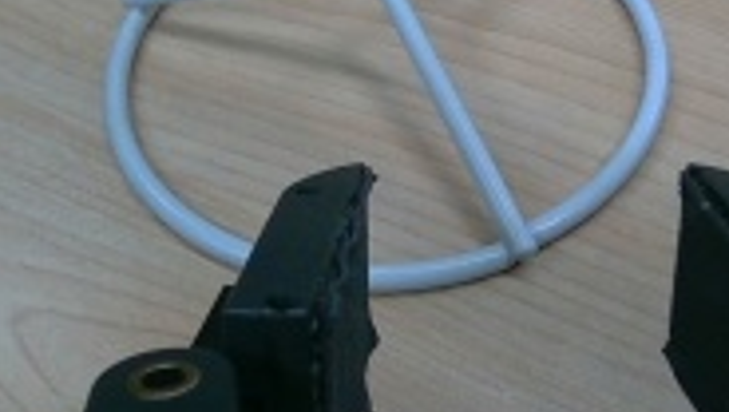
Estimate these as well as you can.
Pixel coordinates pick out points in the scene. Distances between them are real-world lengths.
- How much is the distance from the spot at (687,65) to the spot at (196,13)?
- approximately 12.8 cm
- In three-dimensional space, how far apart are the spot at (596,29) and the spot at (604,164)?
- approximately 4.5 cm
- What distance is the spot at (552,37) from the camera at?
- approximately 21.6 cm
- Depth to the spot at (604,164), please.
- approximately 19.0 cm
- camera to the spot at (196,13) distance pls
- approximately 23.1 cm
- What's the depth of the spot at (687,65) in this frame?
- approximately 20.7 cm
